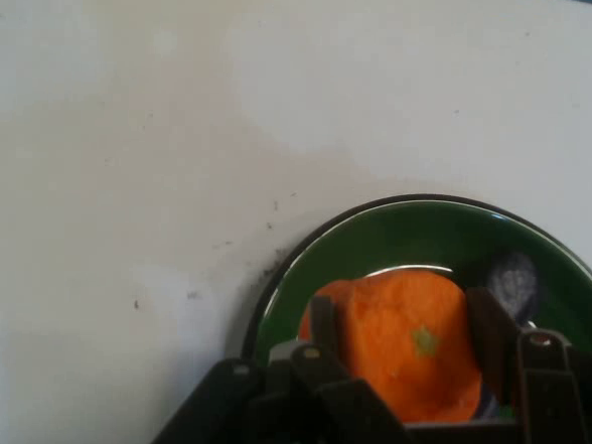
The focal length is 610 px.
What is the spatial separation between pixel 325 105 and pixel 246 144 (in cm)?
6.2

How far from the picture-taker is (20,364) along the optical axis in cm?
30.9

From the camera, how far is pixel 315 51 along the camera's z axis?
0.417 meters

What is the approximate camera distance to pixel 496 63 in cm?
44.1

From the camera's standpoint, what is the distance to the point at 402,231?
0.354 meters

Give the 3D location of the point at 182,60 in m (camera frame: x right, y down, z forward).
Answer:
(-0.073, -0.104, 0.394)

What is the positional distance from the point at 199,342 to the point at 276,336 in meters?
0.043

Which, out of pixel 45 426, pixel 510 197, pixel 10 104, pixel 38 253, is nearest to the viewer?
pixel 45 426

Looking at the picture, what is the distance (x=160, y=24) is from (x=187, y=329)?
20.4 cm

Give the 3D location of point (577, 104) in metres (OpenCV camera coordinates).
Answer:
(0.200, -0.084, 0.440)

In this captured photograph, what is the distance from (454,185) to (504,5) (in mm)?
166

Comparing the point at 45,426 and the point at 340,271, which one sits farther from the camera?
the point at 340,271

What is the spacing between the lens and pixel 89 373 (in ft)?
1.028

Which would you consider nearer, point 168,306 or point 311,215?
point 168,306

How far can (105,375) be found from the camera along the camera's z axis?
314 mm

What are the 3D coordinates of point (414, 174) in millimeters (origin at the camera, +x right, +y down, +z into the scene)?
(76, -31, 393)

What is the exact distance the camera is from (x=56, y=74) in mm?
374

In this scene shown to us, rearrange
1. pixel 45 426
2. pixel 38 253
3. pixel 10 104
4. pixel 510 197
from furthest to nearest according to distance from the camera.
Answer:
pixel 510 197
pixel 10 104
pixel 38 253
pixel 45 426

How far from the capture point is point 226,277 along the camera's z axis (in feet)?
1.132

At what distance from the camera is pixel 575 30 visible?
1.536ft

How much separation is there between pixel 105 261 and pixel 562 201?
291 millimetres

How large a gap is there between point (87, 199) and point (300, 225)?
124 millimetres

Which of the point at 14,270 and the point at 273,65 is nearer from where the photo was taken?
the point at 14,270
